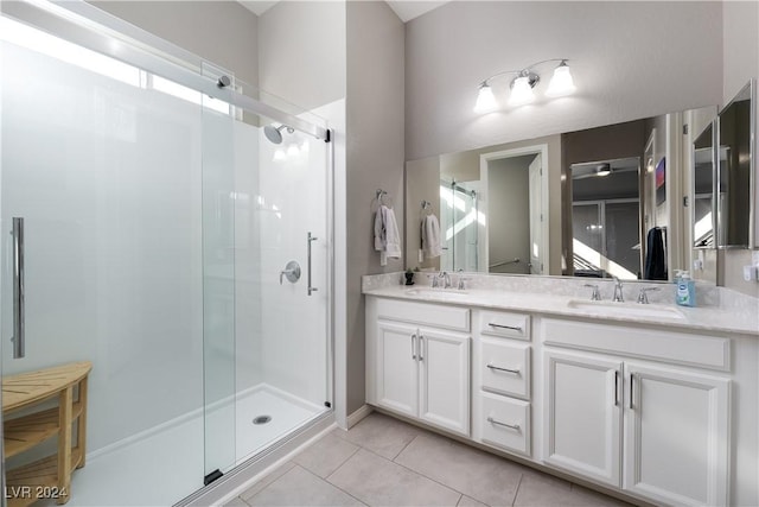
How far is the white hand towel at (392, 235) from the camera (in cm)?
229.7
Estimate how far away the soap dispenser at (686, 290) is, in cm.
160.0
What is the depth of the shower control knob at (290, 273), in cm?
221.9
